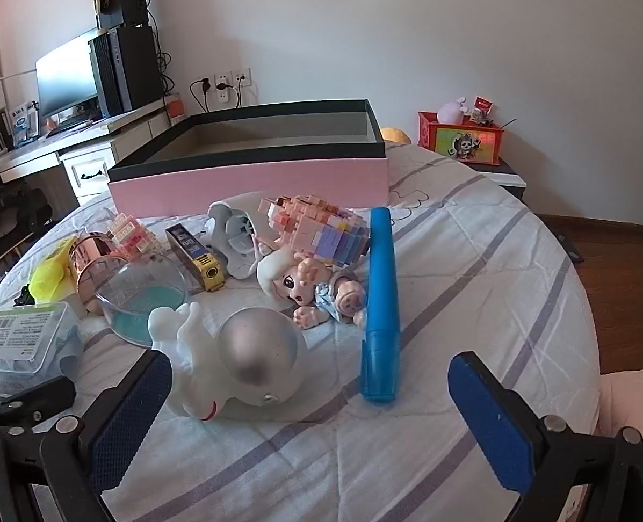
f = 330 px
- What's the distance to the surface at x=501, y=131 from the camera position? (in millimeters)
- Approximately 1105 millimeters.
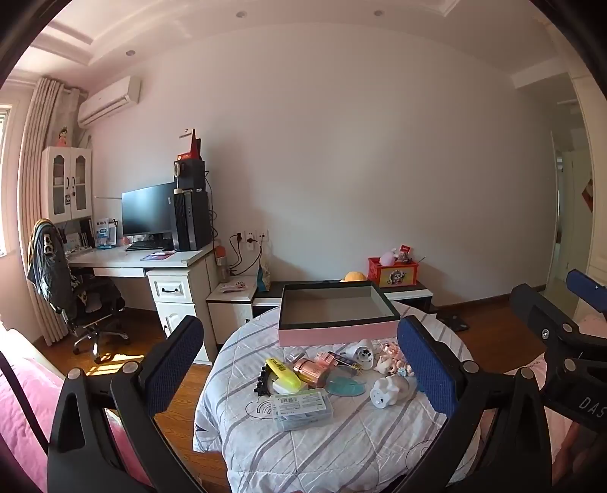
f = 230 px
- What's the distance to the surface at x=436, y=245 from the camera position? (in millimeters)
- Approximately 1666 millimeters.
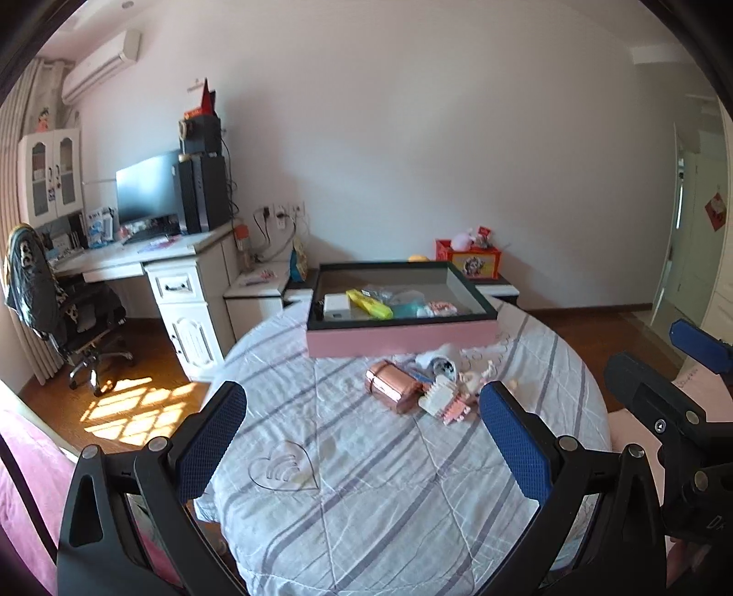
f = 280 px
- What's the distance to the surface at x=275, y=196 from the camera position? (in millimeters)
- Approximately 1403 millimeters.
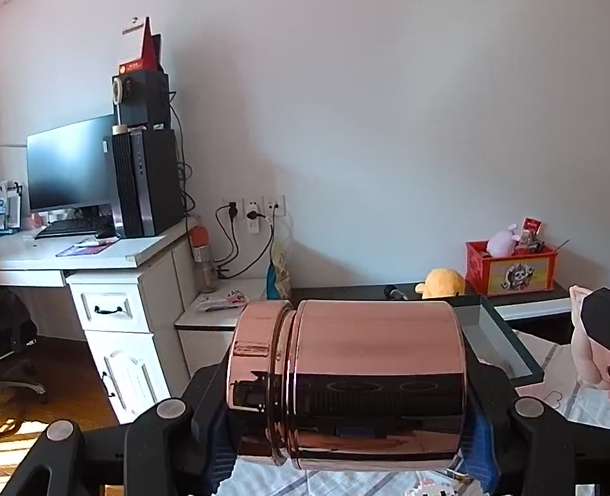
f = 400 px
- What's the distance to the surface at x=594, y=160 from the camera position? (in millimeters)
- Approximately 1373 millimeters.
